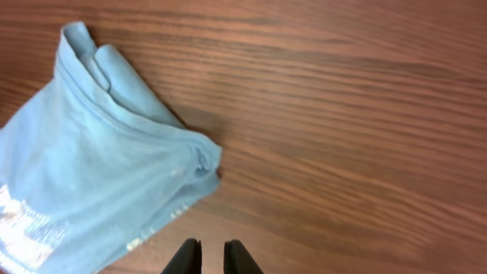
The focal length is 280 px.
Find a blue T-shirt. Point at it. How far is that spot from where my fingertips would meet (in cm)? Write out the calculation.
Where the fingertips would meet: at (211, 254), depth ≈ 9.5 cm
Blue T-shirt: at (93, 167), depth ≈ 25.8 cm
Ahead = object depth - fingertip depth = 25.8 - 9.5 = 16.3 cm
Right of the fingertips ≈ -11.0 cm
Down from the fingertips ≈ -2.1 cm
Total distance = √(ahead² + right² + down²) = √(16.3² + (-11.0)² + (-2.1)²) = 19.8 cm
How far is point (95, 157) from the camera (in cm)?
25.7
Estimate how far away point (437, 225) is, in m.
0.286
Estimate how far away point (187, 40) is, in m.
0.266
